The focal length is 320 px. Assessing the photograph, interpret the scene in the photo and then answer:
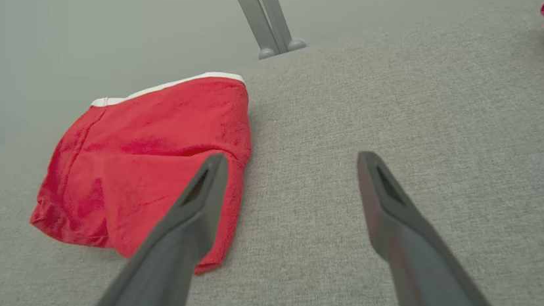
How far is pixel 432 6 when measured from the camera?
0.594 metres

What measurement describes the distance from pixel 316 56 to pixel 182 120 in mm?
177

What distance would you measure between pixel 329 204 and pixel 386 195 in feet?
0.436

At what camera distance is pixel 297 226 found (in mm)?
216

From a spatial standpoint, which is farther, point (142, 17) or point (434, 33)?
point (142, 17)

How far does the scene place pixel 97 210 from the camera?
24.5 centimetres

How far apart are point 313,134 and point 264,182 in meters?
0.057

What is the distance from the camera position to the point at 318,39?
67.5 cm

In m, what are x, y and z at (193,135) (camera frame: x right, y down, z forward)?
(-0.062, -0.014, 0.257)

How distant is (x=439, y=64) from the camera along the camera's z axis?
0.274m

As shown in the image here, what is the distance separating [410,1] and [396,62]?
1.278 feet

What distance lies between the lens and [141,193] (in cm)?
23.6

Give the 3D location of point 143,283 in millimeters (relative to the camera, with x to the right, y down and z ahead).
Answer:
(-26, 26, 66)

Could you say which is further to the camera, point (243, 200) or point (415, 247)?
point (243, 200)

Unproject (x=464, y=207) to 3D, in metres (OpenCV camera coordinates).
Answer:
(0.112, 0.032, 0.186)

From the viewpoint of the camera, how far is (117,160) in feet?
0.826

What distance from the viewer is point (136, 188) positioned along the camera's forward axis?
23.8 cm

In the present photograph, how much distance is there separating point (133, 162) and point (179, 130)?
0.141 feet

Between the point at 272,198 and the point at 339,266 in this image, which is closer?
the point at 339,266

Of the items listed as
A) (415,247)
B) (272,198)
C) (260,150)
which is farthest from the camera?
(260,150)

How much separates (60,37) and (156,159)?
69.6 centimetres

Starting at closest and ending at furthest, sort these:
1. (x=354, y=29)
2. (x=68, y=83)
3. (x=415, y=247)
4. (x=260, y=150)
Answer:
(x=415, y=247), (x=260, y=150), (x=354, y=29), (x=68, y=83)

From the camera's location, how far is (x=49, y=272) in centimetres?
27.5
